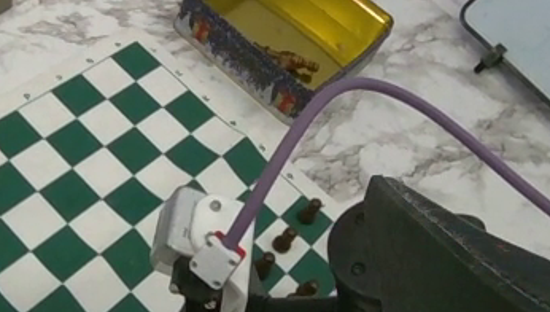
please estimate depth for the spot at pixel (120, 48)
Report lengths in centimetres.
65.7
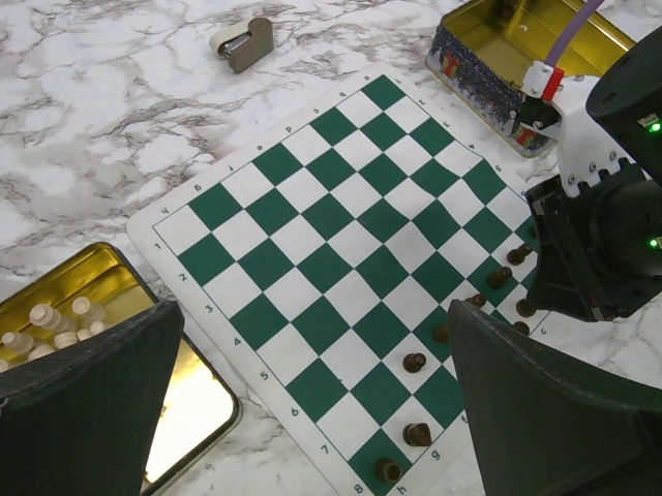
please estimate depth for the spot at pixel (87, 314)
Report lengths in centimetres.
33.9
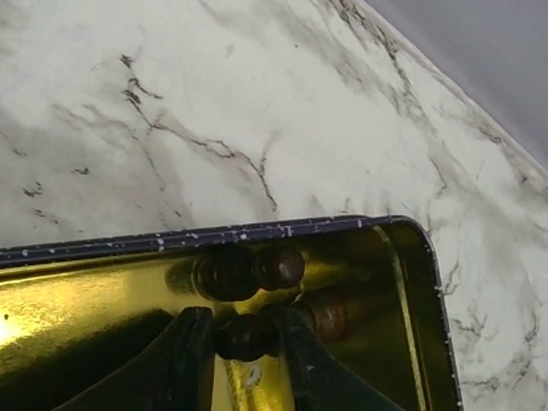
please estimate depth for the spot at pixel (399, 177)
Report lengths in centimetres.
23.8
